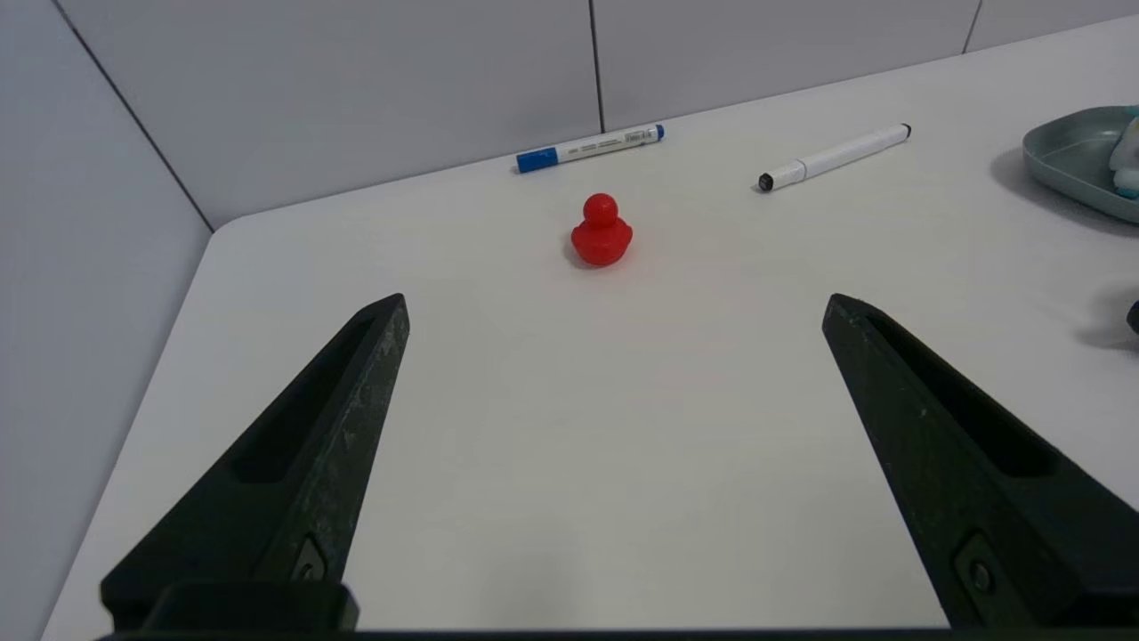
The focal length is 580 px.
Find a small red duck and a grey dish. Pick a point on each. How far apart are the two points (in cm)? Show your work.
Small red duck: at (602, 234), depth: about 42.4 cm
Grey dish: at (1070, 145), depth: about 44.8 cm
Gap across the image: about 37.8 cm
Depth gap = 44.8 - 42.4 = 2.4 cm
Straight-line distance = sqrt(gap across the image^2 + depth gap^2) = sqrt(37.8^2 + 2.4^2) = 37.9 cm
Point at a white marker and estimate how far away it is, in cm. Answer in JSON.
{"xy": [804, 167], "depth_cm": 46.9}
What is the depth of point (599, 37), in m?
0.538
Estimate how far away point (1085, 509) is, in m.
0.069
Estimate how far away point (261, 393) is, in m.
0.391
